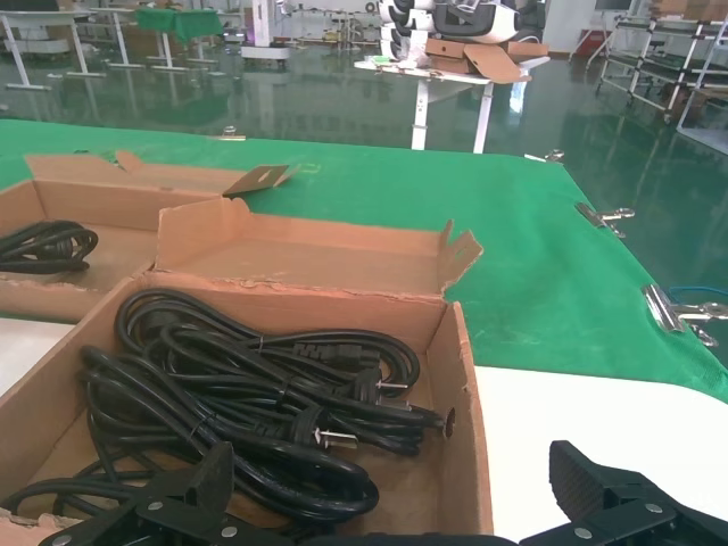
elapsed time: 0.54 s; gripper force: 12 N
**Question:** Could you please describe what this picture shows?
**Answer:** Open cardboard boxes holding black power cables sit on a table with a green and white covering, with a gripper at the bottom edge and a workshop-like room with a shiny green floor behind.

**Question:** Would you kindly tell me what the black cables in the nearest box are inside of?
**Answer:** An open cardboard box

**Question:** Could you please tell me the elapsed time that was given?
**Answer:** The elapsed time is 0.54 s.

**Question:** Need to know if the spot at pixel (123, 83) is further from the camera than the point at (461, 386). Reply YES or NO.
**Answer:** YES

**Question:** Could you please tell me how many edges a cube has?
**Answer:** A cube has 12 edges.

